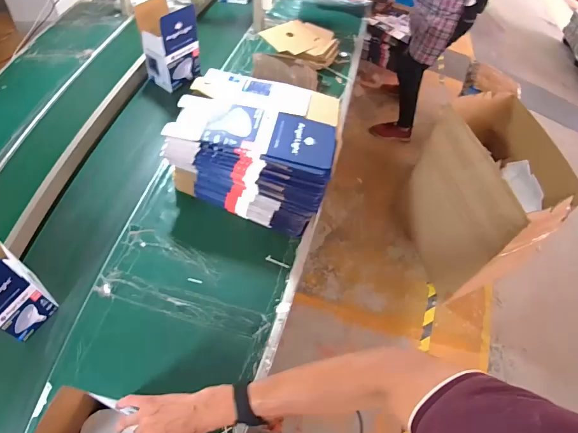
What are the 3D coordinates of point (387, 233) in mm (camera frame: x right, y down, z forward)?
(468, 81, 1823)

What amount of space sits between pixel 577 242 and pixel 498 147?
75.9cm

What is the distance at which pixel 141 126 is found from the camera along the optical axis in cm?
106.4

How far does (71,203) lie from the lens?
897 mm

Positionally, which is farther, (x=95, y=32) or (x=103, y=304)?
(x=95, y=32)

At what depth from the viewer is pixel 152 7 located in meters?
0.97

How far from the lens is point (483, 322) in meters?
1.67

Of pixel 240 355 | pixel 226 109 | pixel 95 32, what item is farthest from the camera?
pixel 95 32

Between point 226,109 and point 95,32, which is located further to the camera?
point 95,32

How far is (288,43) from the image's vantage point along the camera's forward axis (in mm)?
1182

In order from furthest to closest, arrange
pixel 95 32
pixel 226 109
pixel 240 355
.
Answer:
pixel 95 32, pixel 226 109, pixel 240 355

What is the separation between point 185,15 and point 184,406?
0.98 m

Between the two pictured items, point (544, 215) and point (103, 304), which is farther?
point (544, 215)

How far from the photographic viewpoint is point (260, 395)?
444 mm

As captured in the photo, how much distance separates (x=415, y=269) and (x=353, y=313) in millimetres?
380

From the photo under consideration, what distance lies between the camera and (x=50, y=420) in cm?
44.6

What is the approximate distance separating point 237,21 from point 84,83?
26.87 inches

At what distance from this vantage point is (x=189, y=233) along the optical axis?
0.88m

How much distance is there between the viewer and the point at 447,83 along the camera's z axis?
8.268 ft

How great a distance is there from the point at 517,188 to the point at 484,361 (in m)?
0.80

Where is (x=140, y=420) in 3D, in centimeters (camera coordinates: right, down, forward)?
(-19.4, 28.0, 45.2)

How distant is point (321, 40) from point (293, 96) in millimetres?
477

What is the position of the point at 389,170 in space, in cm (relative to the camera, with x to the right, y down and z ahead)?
(53.1, -23.8, 199.8)
